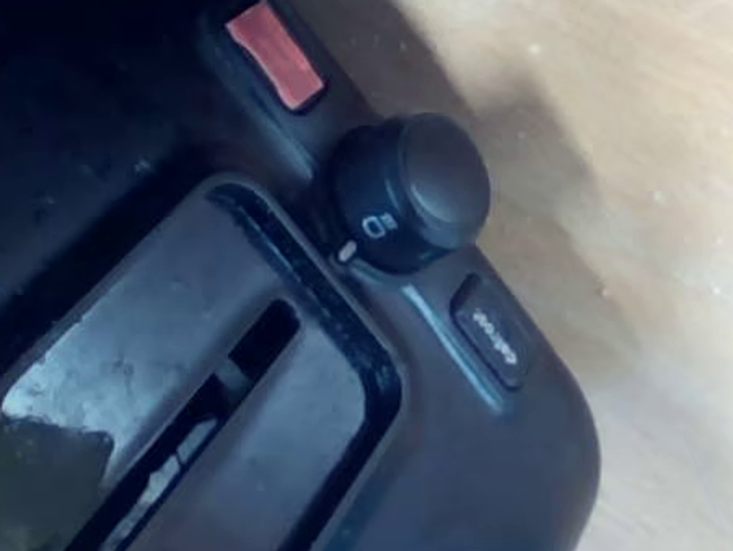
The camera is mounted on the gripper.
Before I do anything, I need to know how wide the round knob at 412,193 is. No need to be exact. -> about 37 millimetres
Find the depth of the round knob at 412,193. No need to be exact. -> about 273 millimetres
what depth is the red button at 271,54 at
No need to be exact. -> about 281 millimetres
